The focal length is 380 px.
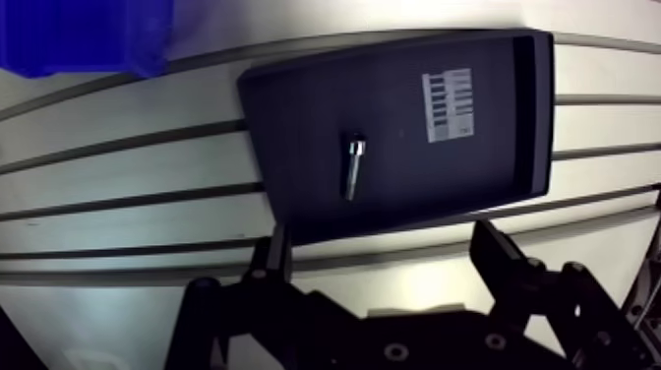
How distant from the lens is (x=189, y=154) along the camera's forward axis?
0.268 meters

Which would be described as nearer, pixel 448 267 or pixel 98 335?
pixel 448 267

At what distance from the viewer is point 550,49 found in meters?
0.205

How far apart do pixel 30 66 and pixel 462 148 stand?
1.016 feet

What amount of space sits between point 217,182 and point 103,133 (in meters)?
0.100

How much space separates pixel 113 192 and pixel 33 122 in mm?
96

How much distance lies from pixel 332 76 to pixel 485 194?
14.9cm

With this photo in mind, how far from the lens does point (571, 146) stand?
270 millimetres

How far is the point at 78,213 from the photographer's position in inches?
11.43

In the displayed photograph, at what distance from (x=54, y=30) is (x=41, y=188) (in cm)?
14.8

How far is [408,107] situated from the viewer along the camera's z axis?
0.814 ft

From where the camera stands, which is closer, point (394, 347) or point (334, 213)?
point (394, 347)

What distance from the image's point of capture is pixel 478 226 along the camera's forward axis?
6.28 inches

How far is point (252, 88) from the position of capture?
0.230m

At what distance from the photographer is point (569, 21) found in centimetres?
22.0

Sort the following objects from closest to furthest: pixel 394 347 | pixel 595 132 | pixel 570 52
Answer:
pixel 394 347 < pixel 570 52 < pixel 595 132

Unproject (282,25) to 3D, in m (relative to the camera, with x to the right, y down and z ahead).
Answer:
(-0.022, -0.106, 0.227)

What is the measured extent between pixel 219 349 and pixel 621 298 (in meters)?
0.496

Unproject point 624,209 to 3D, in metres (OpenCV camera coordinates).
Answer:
(0.329, 0.022, 0.304)

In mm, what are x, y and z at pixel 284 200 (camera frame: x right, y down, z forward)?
(-22, 8, 269)

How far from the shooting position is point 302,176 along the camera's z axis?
269mm

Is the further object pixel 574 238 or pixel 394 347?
pixel 574 238

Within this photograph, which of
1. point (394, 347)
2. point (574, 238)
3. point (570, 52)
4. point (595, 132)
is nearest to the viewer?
point (394, 347)
